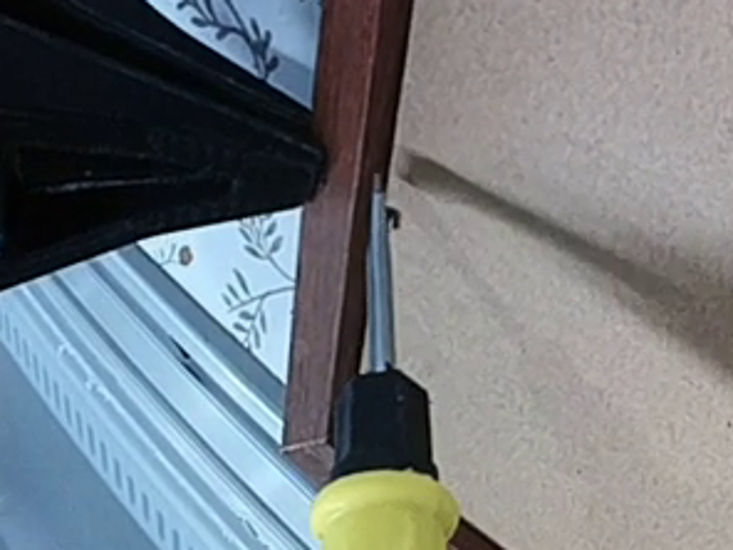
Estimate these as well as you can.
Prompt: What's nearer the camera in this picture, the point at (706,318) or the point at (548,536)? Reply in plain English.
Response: Looks like the point at (706,318).

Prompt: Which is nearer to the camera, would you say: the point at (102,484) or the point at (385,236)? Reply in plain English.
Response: The point at (385,236) is closest.

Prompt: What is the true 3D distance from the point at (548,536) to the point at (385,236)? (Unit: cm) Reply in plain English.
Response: ~7 centimeters

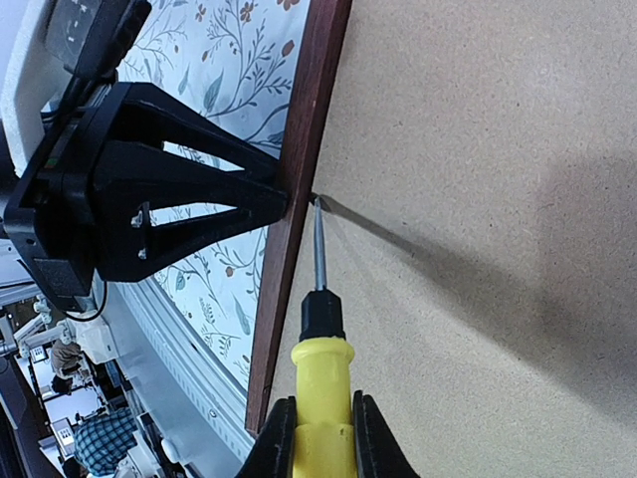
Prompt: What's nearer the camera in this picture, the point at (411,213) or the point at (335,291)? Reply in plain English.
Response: Looks like the point at (411,213).

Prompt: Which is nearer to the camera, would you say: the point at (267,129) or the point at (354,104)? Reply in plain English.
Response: The point at (354,104) is closest.

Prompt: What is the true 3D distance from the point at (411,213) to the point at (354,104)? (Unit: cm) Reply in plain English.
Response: ~5 centimeters

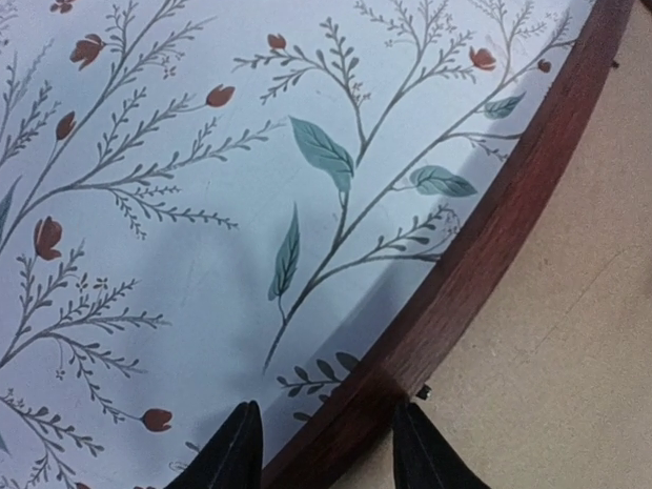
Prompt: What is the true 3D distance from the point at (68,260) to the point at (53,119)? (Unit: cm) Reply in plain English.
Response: ~5 centimeters

